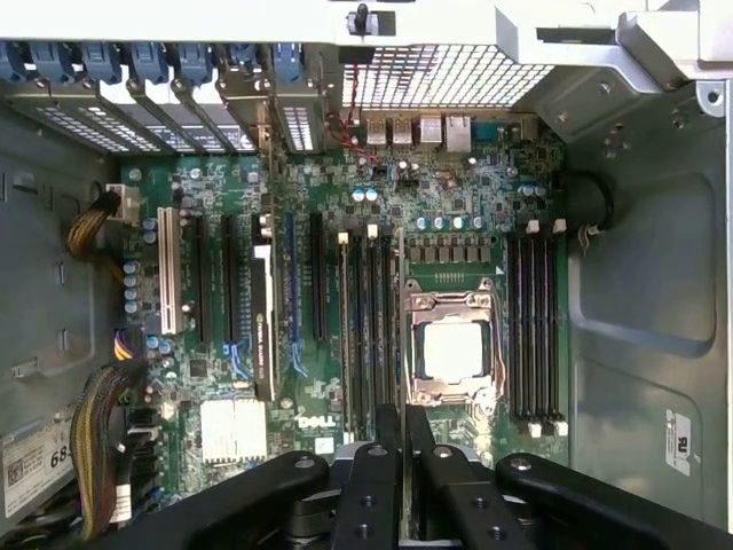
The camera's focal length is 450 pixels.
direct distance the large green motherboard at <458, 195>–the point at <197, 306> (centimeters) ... 20.2
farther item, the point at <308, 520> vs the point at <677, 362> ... point at <677, 362>
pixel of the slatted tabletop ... Can't see any slatted tabletop
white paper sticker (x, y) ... <29, 463>
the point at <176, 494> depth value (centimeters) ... 32.1
